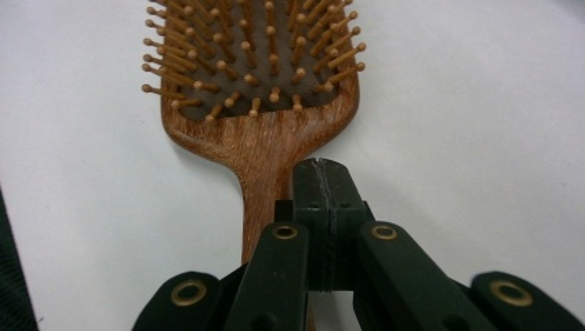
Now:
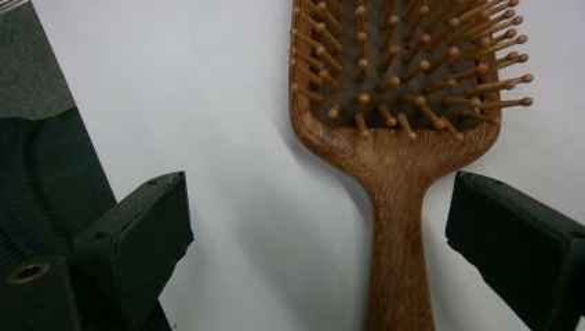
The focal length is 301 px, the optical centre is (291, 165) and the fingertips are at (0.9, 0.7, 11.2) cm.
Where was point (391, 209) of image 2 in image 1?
[254, 188]
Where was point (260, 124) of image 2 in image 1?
[146, 124]
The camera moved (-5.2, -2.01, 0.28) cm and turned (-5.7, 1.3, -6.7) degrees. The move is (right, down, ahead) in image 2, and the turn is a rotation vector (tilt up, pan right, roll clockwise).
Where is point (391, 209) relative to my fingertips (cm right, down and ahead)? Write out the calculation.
In image 1: (254, 188)
Lens distortion: small
Corrected for the turn = (254, 188) rotated by (5.7, -1.3, 6.7) degrees = (246, 153)
Disparity in x = 246 - 391 = -145 px
Pixels from centre = 246 - 291 = -45 px
Depth = (focal length · move right - pixels from centre · move ahead) / disparity = (301 · (-5.2) - (-45) · 0.28) / (-145) = (-1565.2 - (-12.6)) / (-145) = -1552.6 / (-145) = 10.7 cm
Right of the camera = (x - centre x) · depth / focal length = (391 - 291) · 10.7 / 301 = 3.6 cm
Down from the camera = (y - centre y) · depth / focal length = (209 - 165) · 10.7 / 301 = 1.6 cm
From the fingertips = (right, down, depth) - fingertips = (3.6, 1.6, 10.7) - (0.9, 0.7, 11.2) = (2.7, 0.9, -0.5) cm
If I closed now, would that point be between the fingertips? maybe
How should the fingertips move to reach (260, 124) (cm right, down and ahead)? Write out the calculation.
In image 1: (146, 124)
Lens distortion: small
Corrected for the turn = (146, 124) rotated by (5.7, -1.3, 6.7) degrees = (142, 75)
Disparity in x = 142 - 260 = -118 px
Pixels from centre = 142 - 291 = -149 px
Depth = (focal length · move right - pixels from centre · move ahead) / disparity = (301 · (-5.2) - (-149) · 0.28) / (-118) = (-1565.2 - (-41.72)) / (-118) = -1523.48 / (-118) = 12.9 cm
Right of the camera = (x - centre x) · depth / focal length = (260 - 291) · 12.9 / 301 = -1.3 cm
Down from the camera = (y - centre y) · depth / focal length = (124 - 165) · 12.9 / 301 = -1.8 cm
From the fingertips = (right, down, depth) - fingertips = (-1.3, -1.8, 12.9) - (0.9, 0.7, 11.2) = (-2.2, -2.5, 1.7) cm
If I closed now, would that point be between the fingertips? no
